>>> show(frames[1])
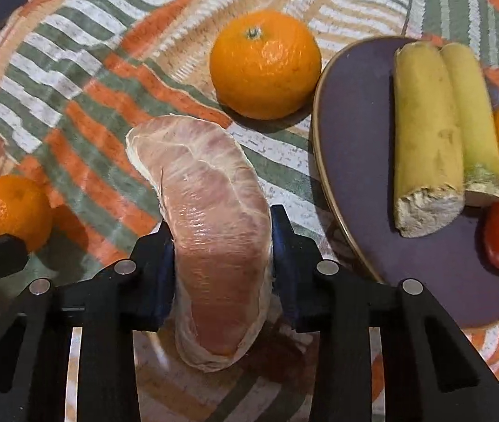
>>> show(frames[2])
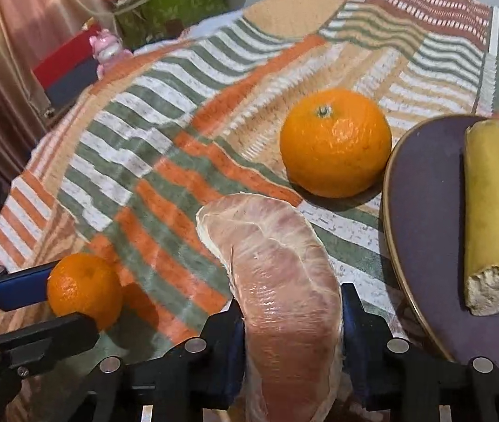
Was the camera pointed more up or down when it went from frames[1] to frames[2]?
up

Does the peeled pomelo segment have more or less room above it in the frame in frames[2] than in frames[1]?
more

